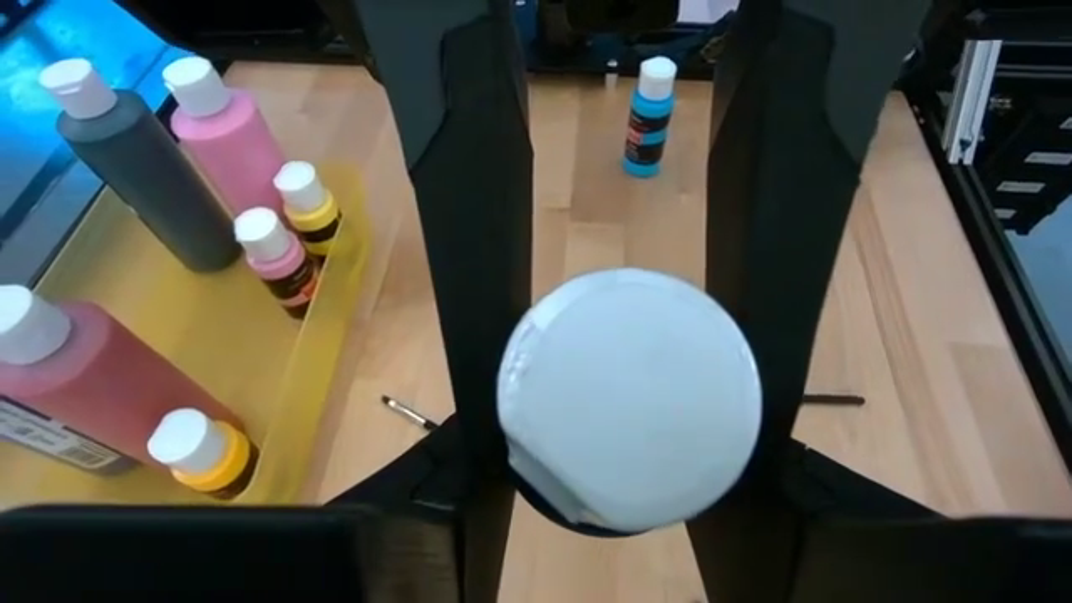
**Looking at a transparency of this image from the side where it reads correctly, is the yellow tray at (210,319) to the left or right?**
left

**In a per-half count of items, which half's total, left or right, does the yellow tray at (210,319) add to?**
left

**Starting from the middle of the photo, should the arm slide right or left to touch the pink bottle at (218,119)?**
left

